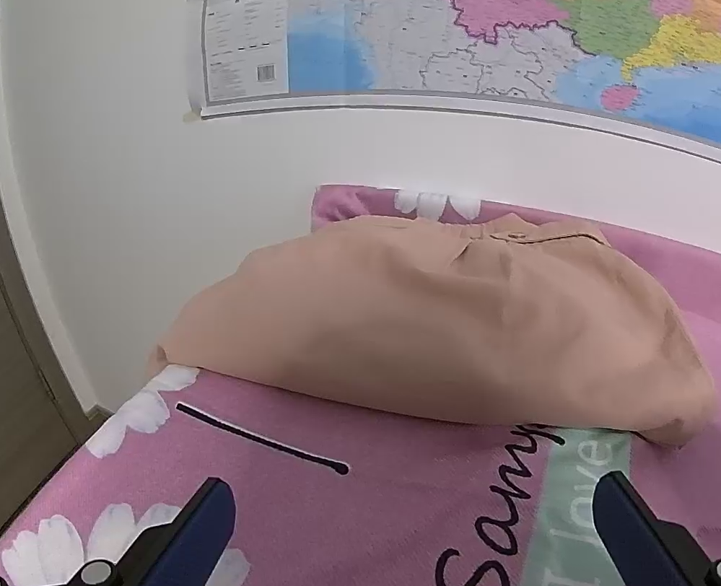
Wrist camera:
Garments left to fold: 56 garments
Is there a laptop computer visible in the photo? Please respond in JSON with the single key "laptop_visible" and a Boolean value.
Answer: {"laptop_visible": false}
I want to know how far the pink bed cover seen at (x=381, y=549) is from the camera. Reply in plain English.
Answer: I'd say 16.8 cm.
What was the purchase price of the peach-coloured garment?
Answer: The purchase price of the garment cannot be determined from the photo.
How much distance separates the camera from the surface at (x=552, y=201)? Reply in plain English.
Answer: The surface at (x=552, y=201) sits about 41.9 cm away.
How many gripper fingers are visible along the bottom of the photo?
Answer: Two gripper fingers are visible along the bottom of the photo.
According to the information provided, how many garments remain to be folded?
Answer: There are 56 garments left to fold.
